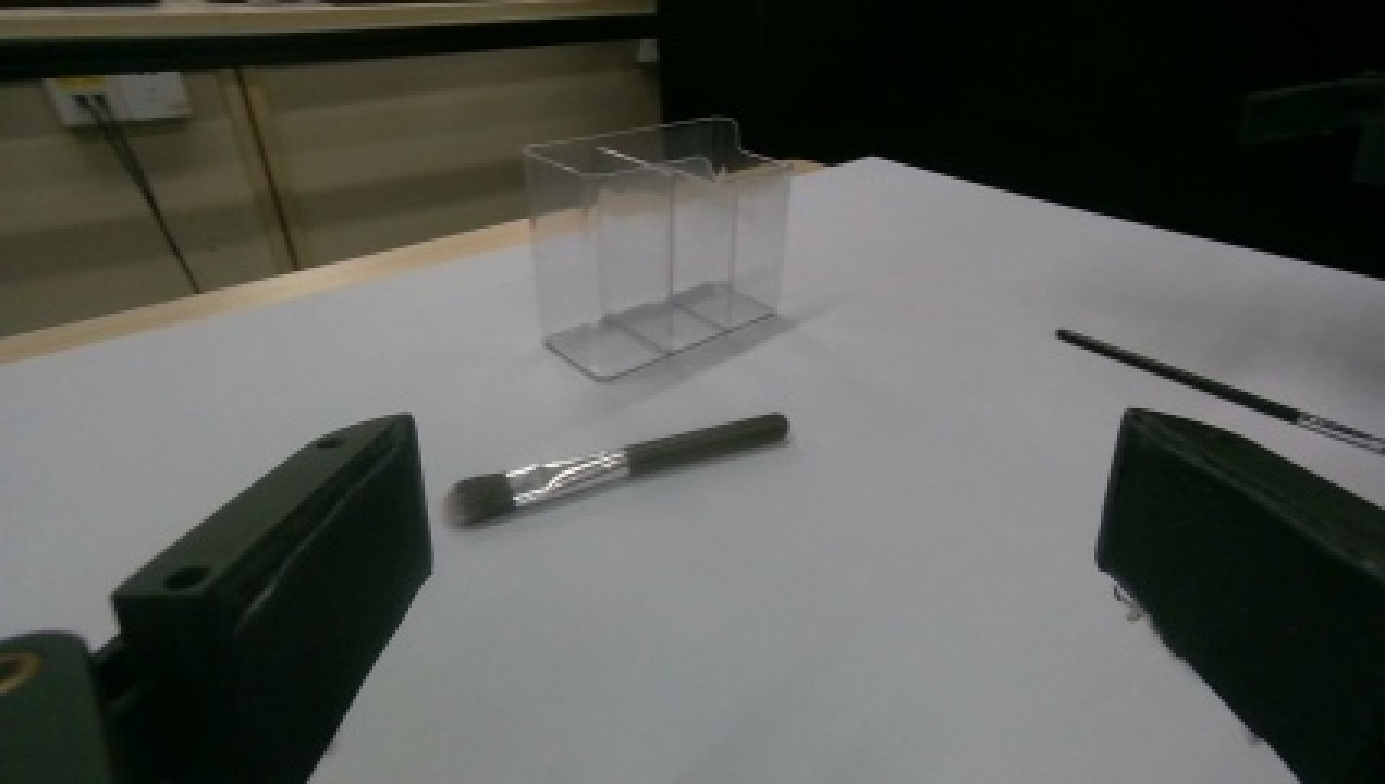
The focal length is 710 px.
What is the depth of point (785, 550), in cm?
25.3
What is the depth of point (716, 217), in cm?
34.5
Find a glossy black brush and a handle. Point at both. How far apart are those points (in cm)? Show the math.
Glossy black brush: at (488, 498), depth ≈ 26.2 cm
Handle: at (664, 452), depth ≈ 28.8 cm
Gap across the image ≈ 6.6 cm
Depth gap = 28.8 − 26.2 = 2.6 cm
Distance = √(gap across the image² + depth gap²) = √(6.6² + 2.6²) = 7.1 cm
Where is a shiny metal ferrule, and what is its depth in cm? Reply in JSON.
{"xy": [550, 481], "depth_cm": 27.6}
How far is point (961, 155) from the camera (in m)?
1.123
